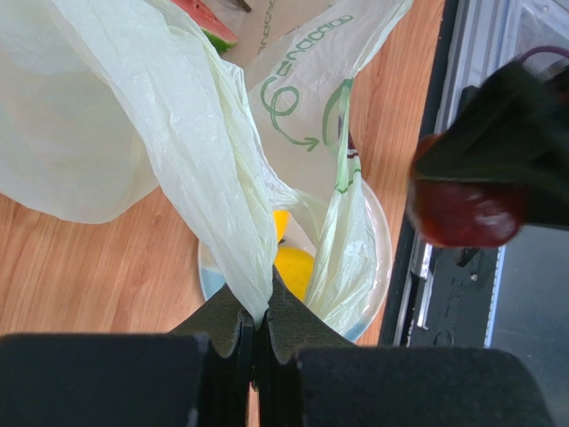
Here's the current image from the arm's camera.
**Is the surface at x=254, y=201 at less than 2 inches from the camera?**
No

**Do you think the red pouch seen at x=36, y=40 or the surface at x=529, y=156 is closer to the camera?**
I can't answer that: there isn't a red pouch in the photo.

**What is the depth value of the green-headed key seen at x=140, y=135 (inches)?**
I'd need a view that shows the green-headed key, and this one doesn't.

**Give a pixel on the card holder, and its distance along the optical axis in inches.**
This photo doesn't show any card holder.

